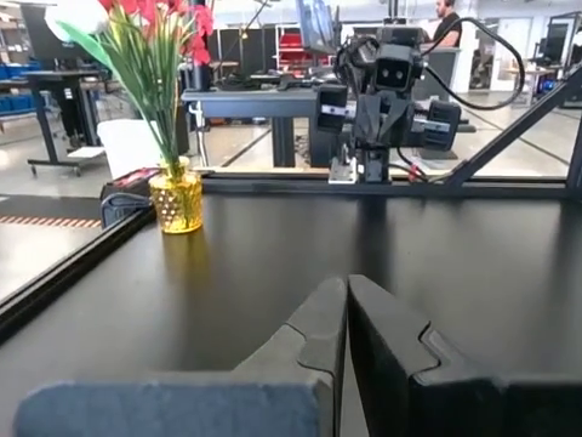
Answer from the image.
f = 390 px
Prompt: whether pixel (252, 250) is farther from the viewer than pixel (369, 330)
Response: yes

Prompt: Could you work out the distance between pixel (252, 250) and pixel (203, 311)?
Response: Around 13.8 cm.

Prompt: Which is nearer in depth, pixel (203, 311) or pixel (127, 213)?
Response: That's pixel (203, 311).

Prompt: How far off is pixel (366, 79) from whoever took this picture?
Response: I'd say 54.7 cm.

Prompt: Guess how far pixel (397, 206) is from the lens.
Response: Roughly 64.8 cm from the viewpoint.

Prompt: If I'm looking through this camera, how far away is pixel (403, 189)?
Response: Somewhere near 70.0 cm.

Prompt: Between pixel (403, 189) and pixel (369, 330), what's the distance?
Response: I get 65.3 cm.

Prompt: Please estimate how far pixel (127, 213) lies from pixel (397, 206).
Response: ~43.5 cm

